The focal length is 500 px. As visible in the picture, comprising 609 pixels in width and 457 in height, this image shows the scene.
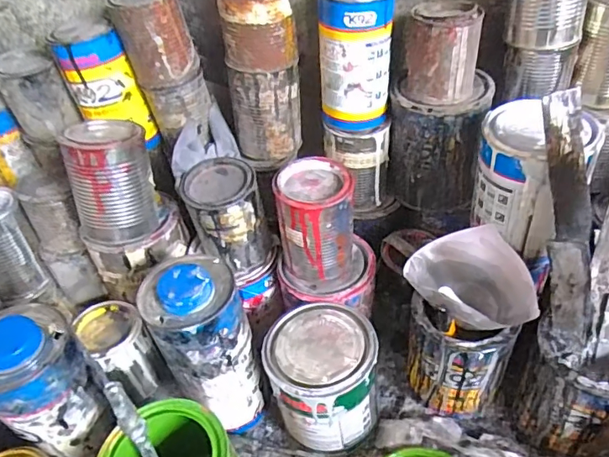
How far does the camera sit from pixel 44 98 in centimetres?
55.2

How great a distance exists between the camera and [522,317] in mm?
451

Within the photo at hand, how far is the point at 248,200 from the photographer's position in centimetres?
49.4

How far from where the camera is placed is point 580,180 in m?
0.417

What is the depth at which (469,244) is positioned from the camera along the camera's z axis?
50.6 cm

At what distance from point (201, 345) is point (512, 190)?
311 millimetres

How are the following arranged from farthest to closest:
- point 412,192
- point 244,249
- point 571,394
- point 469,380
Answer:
point 412,192 > point 244,249 > point 469,380 > point 571,394

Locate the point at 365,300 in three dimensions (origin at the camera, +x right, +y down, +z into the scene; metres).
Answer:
(0.066, 0.077, 0.526)

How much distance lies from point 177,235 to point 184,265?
0.103 metres

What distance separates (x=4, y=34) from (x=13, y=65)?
0.041 metres

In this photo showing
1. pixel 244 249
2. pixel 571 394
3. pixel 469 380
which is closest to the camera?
pixel 571 394

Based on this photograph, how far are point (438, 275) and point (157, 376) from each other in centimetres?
34.3

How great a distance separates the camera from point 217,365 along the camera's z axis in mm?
450

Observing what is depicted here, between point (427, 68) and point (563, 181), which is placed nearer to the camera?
point (563, 181)

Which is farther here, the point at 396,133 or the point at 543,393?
the point at 396,133

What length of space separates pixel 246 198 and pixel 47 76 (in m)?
0.254

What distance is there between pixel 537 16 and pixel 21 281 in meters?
0.609

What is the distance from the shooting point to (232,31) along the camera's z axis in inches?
19.65

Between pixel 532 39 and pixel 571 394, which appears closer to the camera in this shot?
pixel 571 394

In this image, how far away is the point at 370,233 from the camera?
61.2 centimetres

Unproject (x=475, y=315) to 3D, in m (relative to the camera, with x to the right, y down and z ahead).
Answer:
(0.152, 0.077, 0.430)

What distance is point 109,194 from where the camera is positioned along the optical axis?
0.480 metres

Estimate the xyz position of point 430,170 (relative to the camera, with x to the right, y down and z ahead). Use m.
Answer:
(0.138, -0.063, 0.544)
